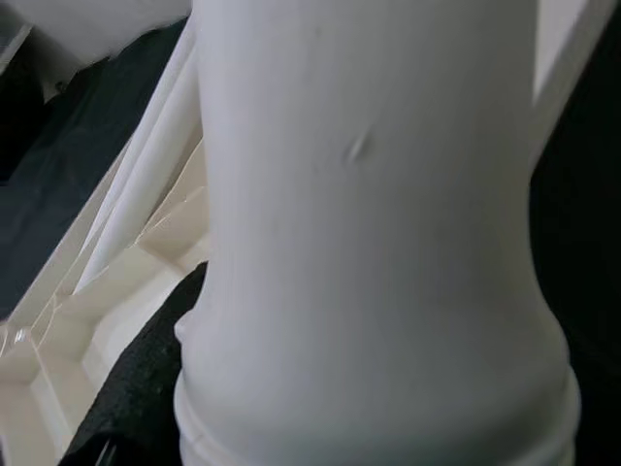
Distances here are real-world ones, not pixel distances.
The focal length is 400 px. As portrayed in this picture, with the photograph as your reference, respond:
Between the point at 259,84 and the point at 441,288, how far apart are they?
0.125 feet

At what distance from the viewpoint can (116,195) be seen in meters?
0.345

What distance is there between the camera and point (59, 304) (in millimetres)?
331

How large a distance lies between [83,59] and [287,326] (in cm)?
93.3

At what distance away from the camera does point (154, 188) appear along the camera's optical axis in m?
0.335

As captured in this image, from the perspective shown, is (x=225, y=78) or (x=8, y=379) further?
(x=8, y=379)

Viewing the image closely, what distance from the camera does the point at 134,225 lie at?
33.1 cm

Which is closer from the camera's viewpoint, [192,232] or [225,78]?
[225,78]

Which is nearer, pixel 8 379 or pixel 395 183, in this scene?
pixel 395 183

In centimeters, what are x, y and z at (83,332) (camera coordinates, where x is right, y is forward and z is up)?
(-18.8, 32.1, -8.0)

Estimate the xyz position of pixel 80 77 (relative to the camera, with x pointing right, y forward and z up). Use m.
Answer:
(-0.462, 0.774, 0.312)

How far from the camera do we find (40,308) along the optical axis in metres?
0.352

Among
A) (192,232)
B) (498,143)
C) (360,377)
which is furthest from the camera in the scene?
(192,232)

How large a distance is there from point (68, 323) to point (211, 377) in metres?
0.324

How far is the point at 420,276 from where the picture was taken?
0.053 meters

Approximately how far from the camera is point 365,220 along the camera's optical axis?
5.4 cm

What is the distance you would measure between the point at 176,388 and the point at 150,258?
0.839ft

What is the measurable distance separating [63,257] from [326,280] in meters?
0.388

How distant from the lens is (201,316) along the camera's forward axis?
0.063m

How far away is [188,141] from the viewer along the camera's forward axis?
0.345 meters

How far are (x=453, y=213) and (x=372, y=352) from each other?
2.7cm

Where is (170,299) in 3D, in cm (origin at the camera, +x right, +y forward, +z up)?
(-2.7, 7.6, -1.3)

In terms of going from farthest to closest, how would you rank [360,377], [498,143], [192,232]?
[192,232], [498,143], [360,377]
